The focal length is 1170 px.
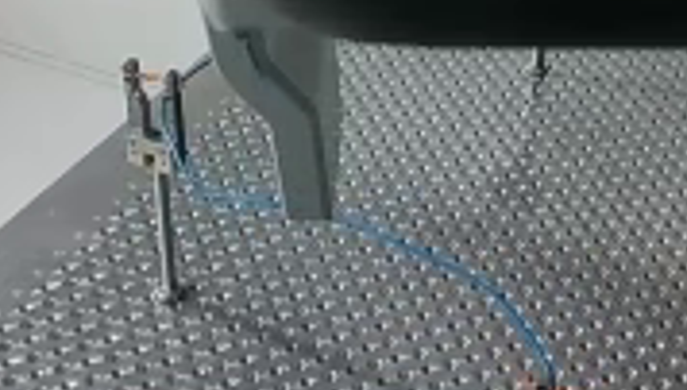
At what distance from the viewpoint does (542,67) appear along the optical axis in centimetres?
96.6

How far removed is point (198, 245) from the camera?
78.5 cm

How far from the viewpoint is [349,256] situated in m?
0.778

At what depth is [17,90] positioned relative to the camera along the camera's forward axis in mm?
2158

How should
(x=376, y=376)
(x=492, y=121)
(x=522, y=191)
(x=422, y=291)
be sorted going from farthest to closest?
(x=492, y=121), (x=522, y=191), (x=422, y=291), (x=376, y=376)

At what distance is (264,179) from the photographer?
2.761 ft

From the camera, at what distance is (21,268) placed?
768 mm

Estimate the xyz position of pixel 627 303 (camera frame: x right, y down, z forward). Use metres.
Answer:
(0.182, 0.070, 0.747)

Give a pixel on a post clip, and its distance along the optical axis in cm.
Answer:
(144,113), 66.3 cm

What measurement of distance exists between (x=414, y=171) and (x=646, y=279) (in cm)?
18.6

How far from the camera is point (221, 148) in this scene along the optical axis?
86.8 cm

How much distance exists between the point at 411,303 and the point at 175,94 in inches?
8.19

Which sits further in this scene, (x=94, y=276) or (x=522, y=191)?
(x=522, y=191)

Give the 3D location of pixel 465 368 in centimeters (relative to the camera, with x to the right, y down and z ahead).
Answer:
(7.2, 10.3, 70.2)

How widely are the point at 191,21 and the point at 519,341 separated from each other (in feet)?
4.517

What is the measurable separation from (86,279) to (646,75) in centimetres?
48.4

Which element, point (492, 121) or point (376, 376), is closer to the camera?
point (376, 376)

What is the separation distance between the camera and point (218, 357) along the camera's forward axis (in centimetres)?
70.9

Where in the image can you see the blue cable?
(395, 245)
